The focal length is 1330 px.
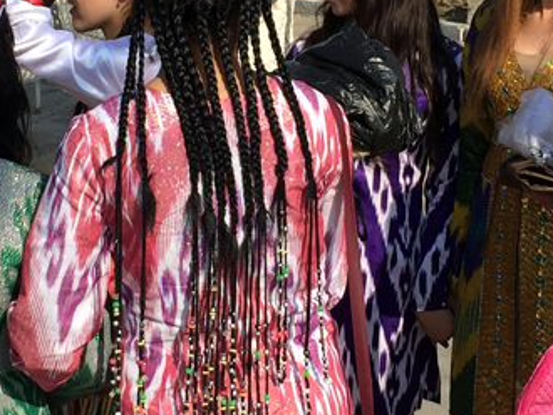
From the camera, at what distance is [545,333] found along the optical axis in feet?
9.85

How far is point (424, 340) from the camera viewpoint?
326cm

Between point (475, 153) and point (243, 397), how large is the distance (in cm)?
125

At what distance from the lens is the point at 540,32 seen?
3163 mm

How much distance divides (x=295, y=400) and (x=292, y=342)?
95 mm

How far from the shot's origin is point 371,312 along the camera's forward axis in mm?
3125

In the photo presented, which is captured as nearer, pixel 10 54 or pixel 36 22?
pixel 10 54

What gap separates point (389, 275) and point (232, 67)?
112cm

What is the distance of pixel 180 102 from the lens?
2096 millimetres

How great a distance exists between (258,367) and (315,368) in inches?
5.0

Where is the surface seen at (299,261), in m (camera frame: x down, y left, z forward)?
(0.09, -0.04, 2.23)

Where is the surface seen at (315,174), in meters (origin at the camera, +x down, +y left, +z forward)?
(-0.05, -0.06, 2.21)

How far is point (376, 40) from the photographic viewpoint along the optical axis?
2842mm

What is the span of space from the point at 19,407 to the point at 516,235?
4.20 feet

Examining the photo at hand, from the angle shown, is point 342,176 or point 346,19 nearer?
point 342,176

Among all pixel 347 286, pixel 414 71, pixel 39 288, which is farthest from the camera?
pixel 414 71

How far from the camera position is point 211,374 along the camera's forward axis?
2152 millimetres

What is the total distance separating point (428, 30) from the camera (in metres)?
3.13

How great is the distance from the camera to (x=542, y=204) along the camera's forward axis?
112 inches

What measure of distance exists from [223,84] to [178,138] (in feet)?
0.41

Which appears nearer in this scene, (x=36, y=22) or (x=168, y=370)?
(x=168, y=370)

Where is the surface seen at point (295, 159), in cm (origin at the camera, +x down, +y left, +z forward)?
(-8, -3, 218)

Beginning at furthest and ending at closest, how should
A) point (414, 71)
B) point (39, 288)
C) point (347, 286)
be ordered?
point (414, 71)
point (347, 286)
point (39, 288)
